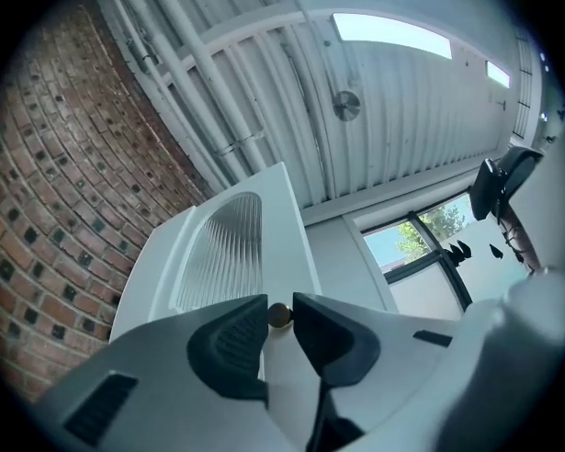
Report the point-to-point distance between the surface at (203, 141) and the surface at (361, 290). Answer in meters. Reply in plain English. About 1.773 m, straight-line.
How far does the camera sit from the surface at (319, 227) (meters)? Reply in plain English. Depth: 1.706 m.
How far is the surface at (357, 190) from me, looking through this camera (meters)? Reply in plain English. Approximately 1.710 m.
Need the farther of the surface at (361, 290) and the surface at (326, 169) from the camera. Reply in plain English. The surface at (326, 169) sits farther back.
